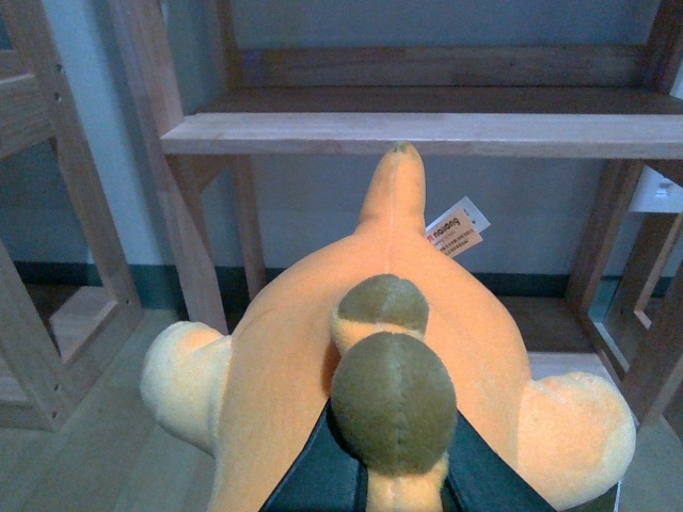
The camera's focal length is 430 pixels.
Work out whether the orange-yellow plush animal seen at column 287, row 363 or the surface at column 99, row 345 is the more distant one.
The surface at column 99, row 345

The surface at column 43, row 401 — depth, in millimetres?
684 mm

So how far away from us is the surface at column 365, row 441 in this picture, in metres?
0.065 m

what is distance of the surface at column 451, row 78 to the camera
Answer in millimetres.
636 mm

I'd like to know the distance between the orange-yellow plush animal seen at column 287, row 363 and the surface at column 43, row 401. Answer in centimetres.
75.6 cm

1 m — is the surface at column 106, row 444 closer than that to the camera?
Yes

